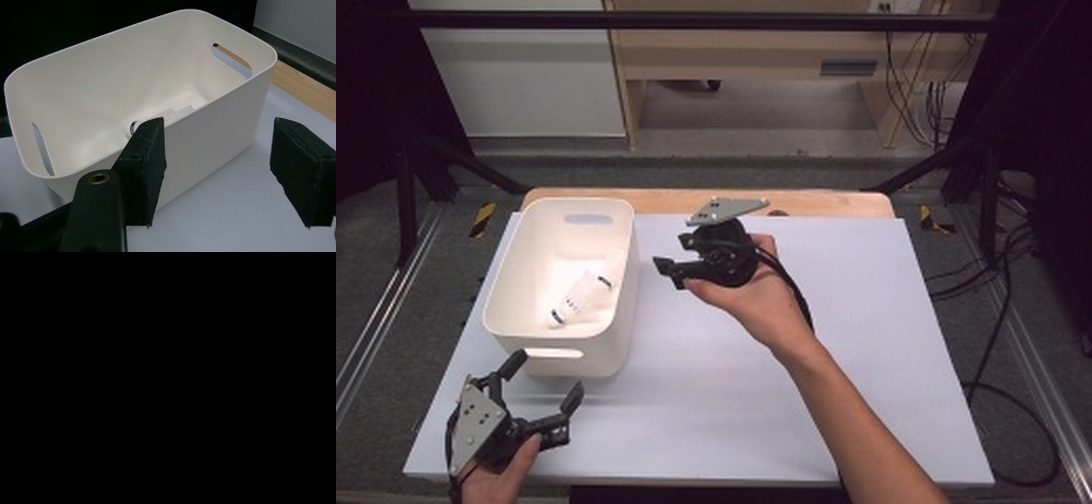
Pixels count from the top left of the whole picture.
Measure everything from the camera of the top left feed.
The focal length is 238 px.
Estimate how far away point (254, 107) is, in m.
0.273
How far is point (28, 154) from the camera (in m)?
0.191
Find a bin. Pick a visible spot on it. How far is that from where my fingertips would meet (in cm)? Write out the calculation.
Where the fingertips would meet: pixel (216, 134), depth: about 11.2 cm
Bin: pixel (147, 78), depth: about 37.5 cm
Ahead = object depth - fingertip depth = 37.5 - 11.2 = 26.3 cm
Right of the fingertips: about -8.8 cm
Down from the fingertips: about -7.2 cm
Distance = sqrt(ahead^2 + right^2 + down^2) = sqrt(26.3^2 + (-8.8)^2 + (-7.2)^2) = 28.7 cm
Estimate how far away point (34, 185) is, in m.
0.325
